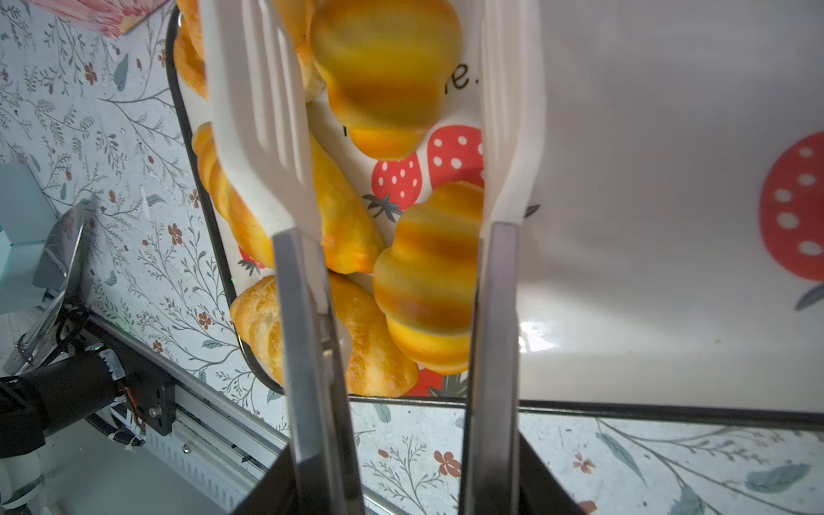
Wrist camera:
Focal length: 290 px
(1) lateral offset of the golden toy pastry at pixel 427,267 from the gripper fingers? In inches, please. Tell me briefly.
Solution: Best guess: 0.4 inches to the right.
(2) In its own camera frame, must the tool tip rise or drop to point straight at the golden toy pastry at pixel 427,267? Tell me briefly.
Solution: Up, in its own frame.
(3) Estimate the distance between the fingertips and the tray at pixel 653,324. In inches, please. Tell me briefly.
Solution: About 4.7 inches.
(4) How much does the wrist need to advance for the fingertips to be even with the golden toy pastry at pixel 427,267? In inches, please. Tell me briefly.
Solution: Close to 1.8 inches.
